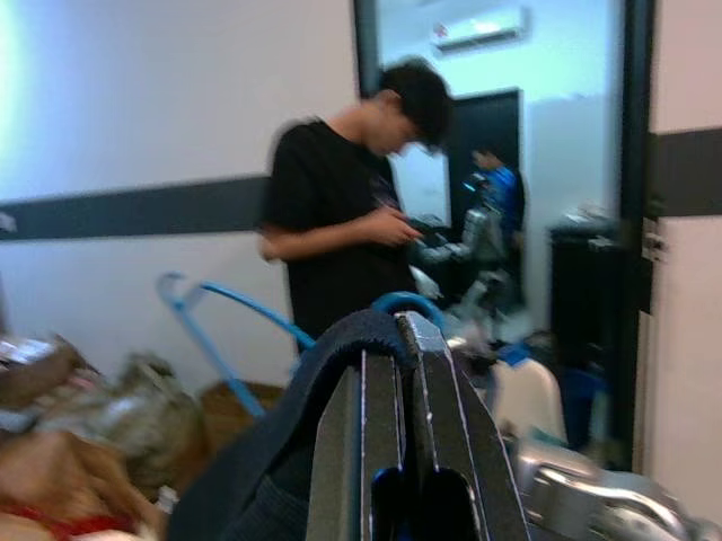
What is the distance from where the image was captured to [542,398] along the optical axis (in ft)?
2.974

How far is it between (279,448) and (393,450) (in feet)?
0.133

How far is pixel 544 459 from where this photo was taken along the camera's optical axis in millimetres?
317

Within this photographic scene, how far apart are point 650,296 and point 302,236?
31.36 inches

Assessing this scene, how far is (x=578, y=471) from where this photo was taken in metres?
0.311

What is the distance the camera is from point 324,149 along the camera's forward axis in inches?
38.77

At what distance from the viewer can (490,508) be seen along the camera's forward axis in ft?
0.199

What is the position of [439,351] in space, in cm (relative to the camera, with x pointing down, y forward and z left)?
(1.6, 8.9, -1.4)

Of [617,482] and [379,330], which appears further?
[617,482]

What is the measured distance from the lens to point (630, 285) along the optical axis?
1.041 metres

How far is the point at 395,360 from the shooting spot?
3.41 inches

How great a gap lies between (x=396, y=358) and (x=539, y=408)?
932 mm

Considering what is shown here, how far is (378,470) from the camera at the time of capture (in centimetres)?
6.3

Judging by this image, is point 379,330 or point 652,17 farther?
point 652,17

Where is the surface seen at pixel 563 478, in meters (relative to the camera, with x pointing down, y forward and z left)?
(0.141, 0.307, -0.133)

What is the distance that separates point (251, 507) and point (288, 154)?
0.935m

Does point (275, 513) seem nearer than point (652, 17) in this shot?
Yes

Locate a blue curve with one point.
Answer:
(406, 302)
